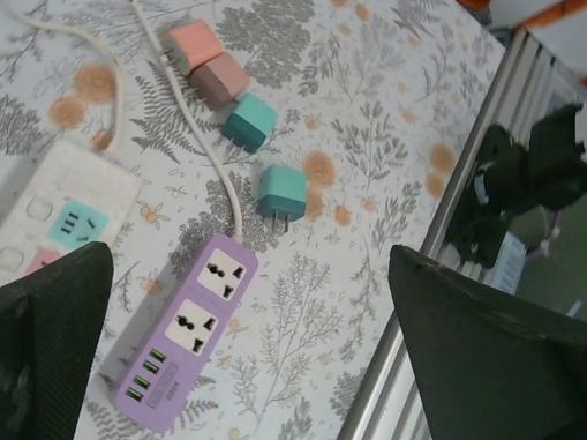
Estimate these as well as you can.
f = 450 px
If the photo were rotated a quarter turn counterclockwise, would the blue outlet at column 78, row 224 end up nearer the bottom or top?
bottom

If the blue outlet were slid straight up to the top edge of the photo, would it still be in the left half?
yes

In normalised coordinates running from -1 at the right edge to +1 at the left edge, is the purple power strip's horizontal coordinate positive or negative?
positive

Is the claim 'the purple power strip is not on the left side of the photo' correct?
no

